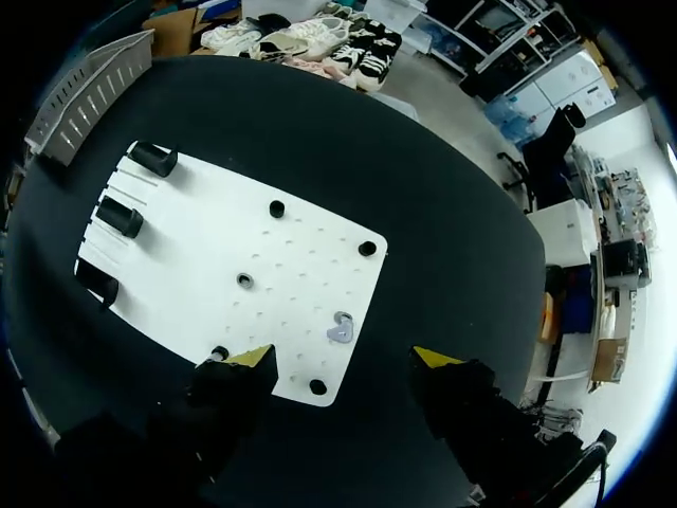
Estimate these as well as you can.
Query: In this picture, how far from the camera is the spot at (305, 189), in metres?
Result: 0.190
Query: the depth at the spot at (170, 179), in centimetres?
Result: 14.5
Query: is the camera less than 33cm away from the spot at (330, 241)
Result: Yes
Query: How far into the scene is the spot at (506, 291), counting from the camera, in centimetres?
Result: 26.0
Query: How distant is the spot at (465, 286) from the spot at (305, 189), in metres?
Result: 0.204
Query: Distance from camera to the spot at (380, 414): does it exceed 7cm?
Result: Yes
